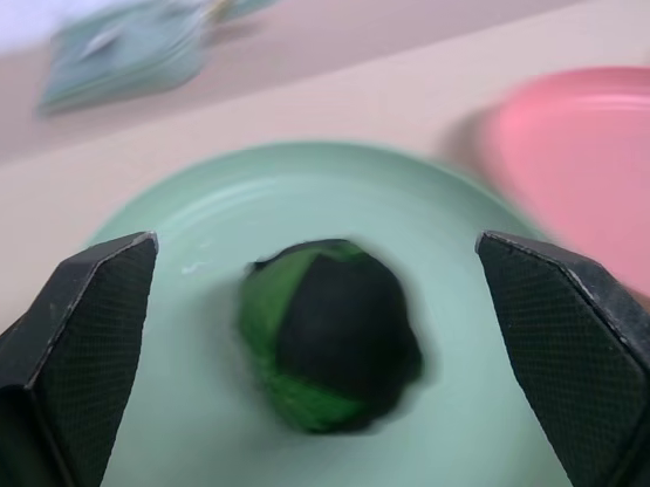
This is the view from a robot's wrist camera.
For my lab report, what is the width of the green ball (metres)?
0.048 m.

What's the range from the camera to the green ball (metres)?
0.128 m.

